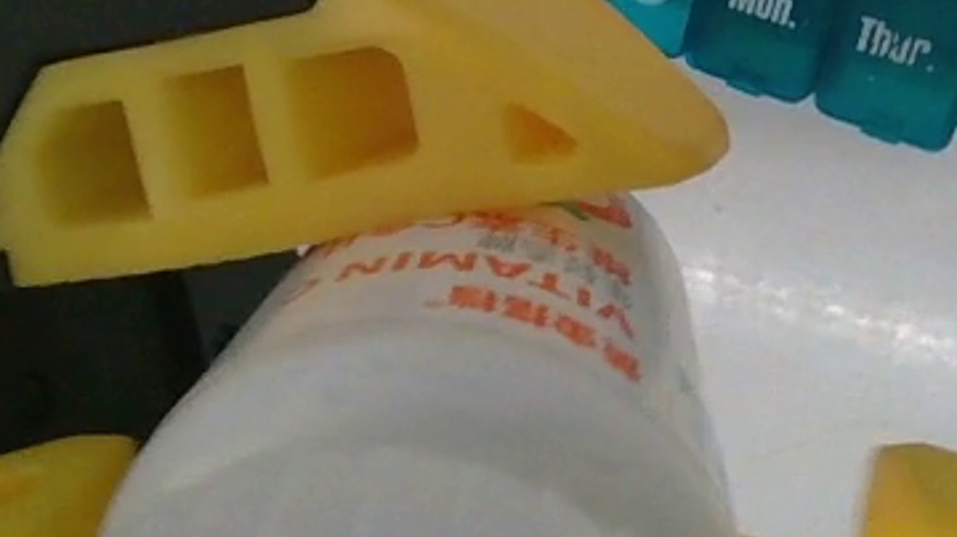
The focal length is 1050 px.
Would the teal plastic container strip appear on the left or right if this photo were shown unmirrored? Answer in JSON. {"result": "right"}
Suppose a grasp at the current spot misses the teal plastic container strip. Seen from the camera, which side of the empty grasp is the teal plastic container strip on, left or right? Answer in JSON. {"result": "right"}
